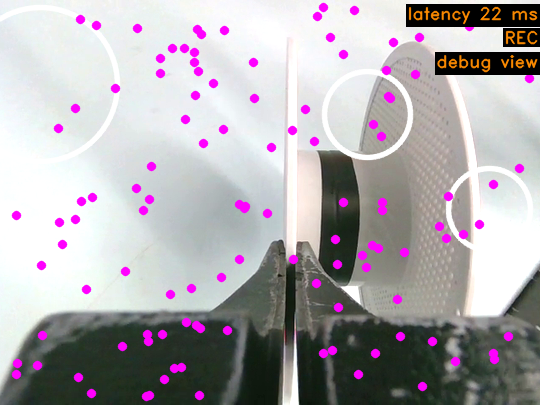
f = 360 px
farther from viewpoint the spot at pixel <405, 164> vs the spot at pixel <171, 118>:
the spot at pixel <171, 118>
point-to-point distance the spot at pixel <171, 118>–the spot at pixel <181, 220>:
121 millimetres
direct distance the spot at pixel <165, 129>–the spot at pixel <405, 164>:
311 millimetres
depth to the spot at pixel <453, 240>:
133 millimetres
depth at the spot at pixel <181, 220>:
389 millimetres
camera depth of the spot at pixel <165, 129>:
418 millimetres
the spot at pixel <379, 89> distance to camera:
212 millimetres
